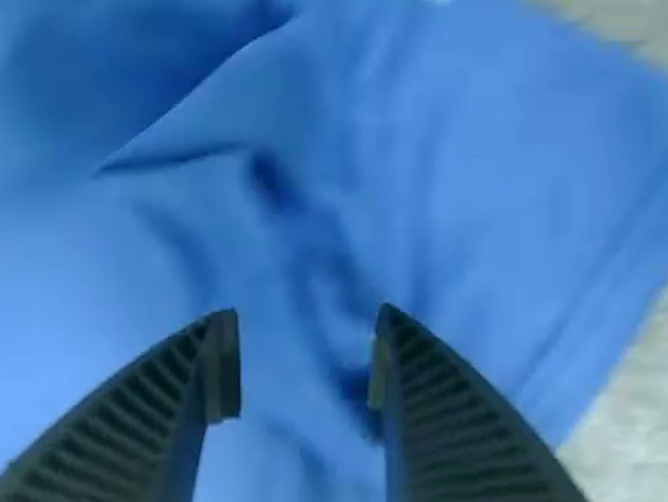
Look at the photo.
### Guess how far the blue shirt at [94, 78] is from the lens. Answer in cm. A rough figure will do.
Depth: 19 cm.

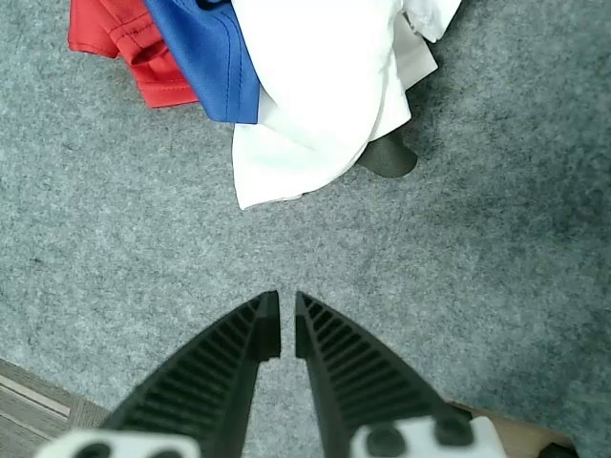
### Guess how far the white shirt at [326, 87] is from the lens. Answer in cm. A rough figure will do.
Depth: 18 cm.

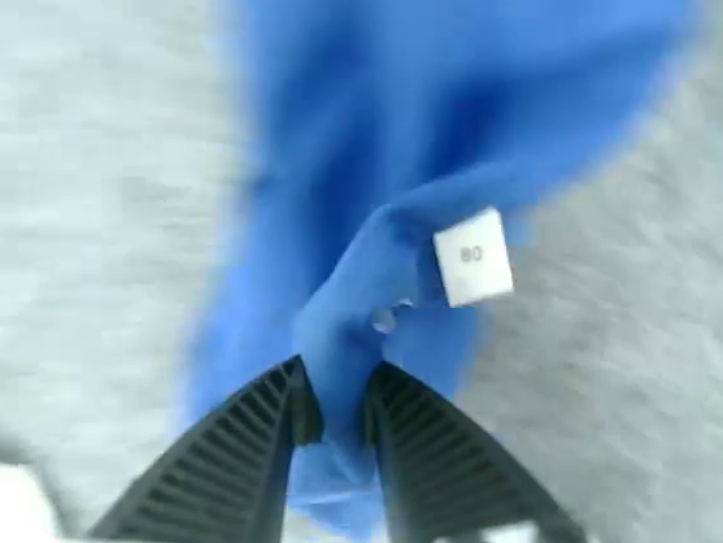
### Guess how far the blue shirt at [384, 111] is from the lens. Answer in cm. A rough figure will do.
Depth: 20 cm.

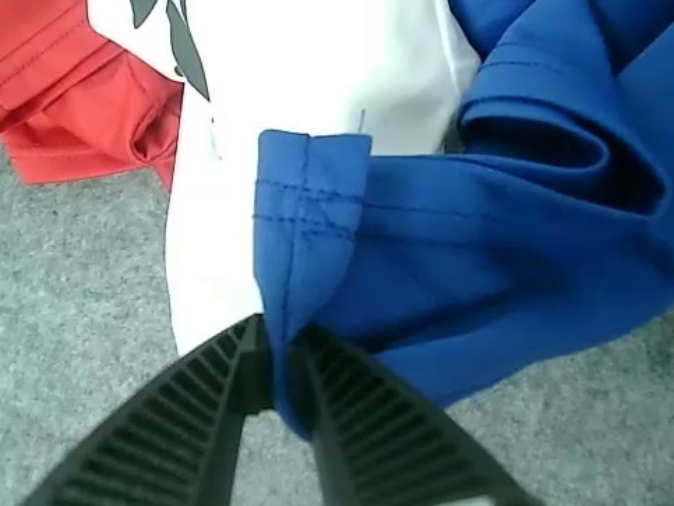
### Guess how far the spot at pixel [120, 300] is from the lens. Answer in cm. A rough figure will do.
Depth: 25 cm.

